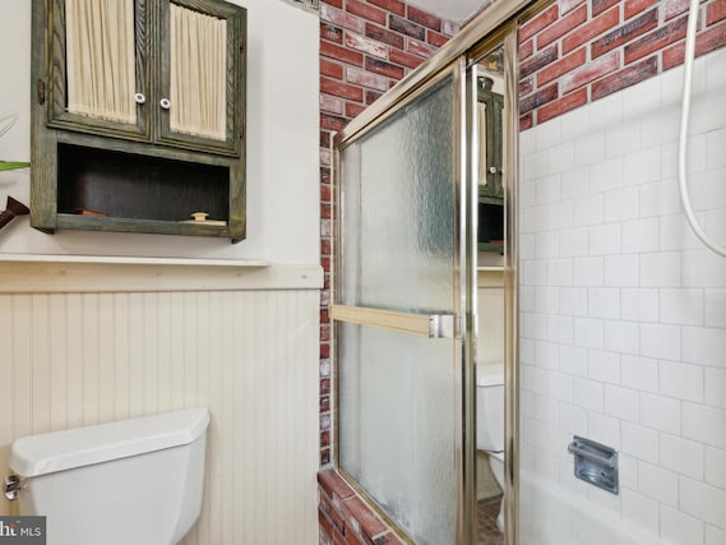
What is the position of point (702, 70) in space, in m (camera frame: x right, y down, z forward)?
(0.89, -0.53, 1.03)

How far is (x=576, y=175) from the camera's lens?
137 cm

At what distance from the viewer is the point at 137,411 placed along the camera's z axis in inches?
46.3

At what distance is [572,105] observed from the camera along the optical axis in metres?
1.37

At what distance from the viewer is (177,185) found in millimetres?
1252

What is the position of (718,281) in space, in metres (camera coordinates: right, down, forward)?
(0.91, 0.02, 1.01)

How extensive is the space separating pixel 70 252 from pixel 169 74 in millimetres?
551

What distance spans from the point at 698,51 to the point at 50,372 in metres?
1.92

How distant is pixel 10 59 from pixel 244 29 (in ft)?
1.99

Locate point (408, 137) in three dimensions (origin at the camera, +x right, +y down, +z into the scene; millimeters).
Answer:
(129, -379, 1113)

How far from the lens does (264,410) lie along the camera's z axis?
4.45 ft

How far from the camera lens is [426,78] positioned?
39.3 inches

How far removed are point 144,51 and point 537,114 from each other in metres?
1.30

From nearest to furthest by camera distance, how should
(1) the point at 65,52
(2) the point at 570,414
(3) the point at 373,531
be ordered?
(1) the point at 65,52, (3) the point at 373,531, (2) the point at 570,414

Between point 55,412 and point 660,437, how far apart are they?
170cm

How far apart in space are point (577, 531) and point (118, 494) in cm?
141

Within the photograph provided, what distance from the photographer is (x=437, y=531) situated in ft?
3.28

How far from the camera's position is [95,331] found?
3.70ft

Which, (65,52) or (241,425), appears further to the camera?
(241,425)

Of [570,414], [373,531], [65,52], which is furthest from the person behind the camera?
[570,414]

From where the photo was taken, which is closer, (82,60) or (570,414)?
(82,60)

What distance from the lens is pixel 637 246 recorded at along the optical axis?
3.92 ft
